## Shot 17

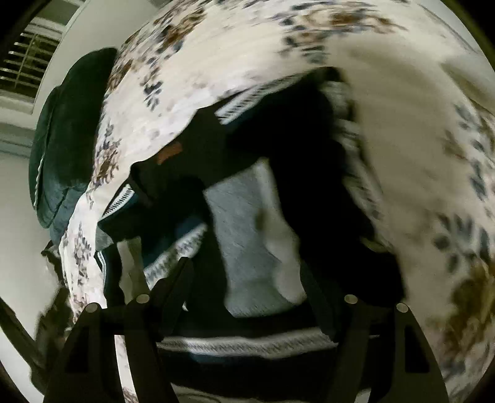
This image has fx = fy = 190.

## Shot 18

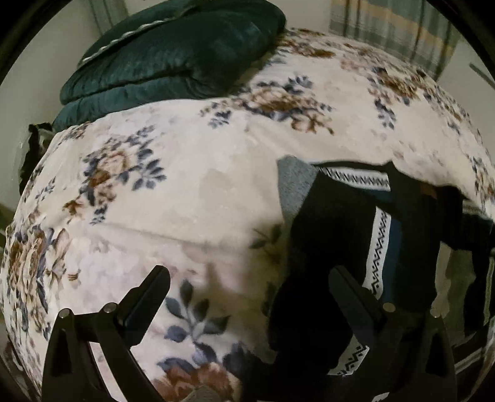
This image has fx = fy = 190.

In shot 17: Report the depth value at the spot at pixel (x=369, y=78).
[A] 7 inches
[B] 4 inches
[B]
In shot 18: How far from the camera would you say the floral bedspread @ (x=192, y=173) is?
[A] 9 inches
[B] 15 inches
[A]
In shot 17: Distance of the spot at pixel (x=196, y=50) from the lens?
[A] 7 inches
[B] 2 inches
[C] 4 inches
[A]
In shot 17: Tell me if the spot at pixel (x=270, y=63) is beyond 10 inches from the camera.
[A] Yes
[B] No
[B]
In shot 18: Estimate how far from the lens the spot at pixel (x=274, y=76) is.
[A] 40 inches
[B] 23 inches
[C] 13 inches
[C]
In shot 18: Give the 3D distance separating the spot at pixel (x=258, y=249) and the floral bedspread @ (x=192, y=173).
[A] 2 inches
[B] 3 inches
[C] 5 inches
[C]
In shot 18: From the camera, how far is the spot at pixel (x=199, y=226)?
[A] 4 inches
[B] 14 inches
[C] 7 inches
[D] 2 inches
[C]
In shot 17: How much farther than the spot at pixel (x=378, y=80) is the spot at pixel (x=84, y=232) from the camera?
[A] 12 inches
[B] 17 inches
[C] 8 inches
[A]
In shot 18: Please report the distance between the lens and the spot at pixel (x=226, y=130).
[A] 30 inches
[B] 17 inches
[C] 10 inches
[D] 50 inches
[C]
